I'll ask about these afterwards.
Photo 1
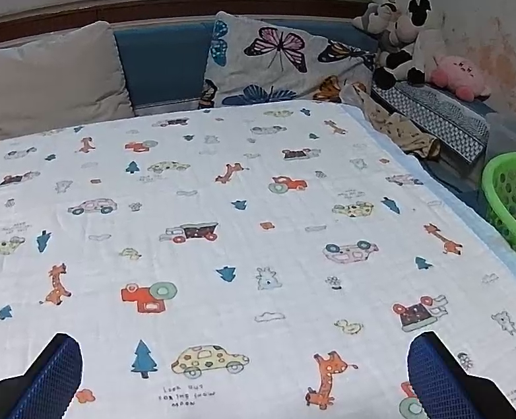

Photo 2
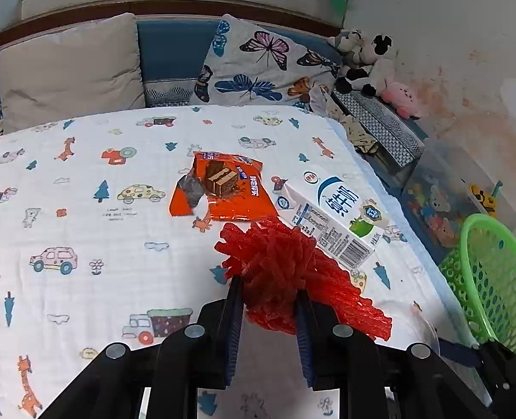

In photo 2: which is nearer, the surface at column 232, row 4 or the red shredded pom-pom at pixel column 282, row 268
Going with the red shredded pom-pom at pixel column 282, row 268.
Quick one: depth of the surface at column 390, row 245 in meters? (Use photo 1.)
Maybe 0.382 metres.
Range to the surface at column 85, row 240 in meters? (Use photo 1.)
Approximately 0.367 metres.
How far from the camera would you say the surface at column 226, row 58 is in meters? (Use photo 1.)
It's 1.240 metres away.
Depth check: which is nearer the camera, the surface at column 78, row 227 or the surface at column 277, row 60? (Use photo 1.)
The surface at column 78, row 227 is closer.
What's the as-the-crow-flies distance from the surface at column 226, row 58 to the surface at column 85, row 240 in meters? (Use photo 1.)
Approximately 1.016 metres.
